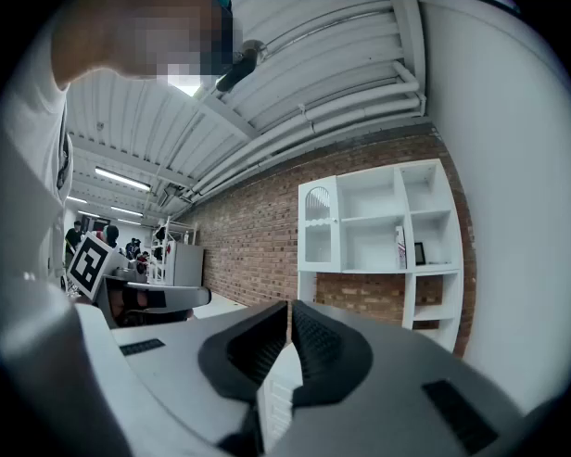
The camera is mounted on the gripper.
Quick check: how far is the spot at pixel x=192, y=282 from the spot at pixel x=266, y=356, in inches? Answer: roughly 105.5 in
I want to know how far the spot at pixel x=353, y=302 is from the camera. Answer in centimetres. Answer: roughly 73.1 cm
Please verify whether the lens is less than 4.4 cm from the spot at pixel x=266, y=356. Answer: no
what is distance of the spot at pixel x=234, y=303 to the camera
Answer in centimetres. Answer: roughly 154.8 cm
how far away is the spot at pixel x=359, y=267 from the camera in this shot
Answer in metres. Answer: roughly 0.691 m
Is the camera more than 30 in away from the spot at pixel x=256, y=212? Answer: yes
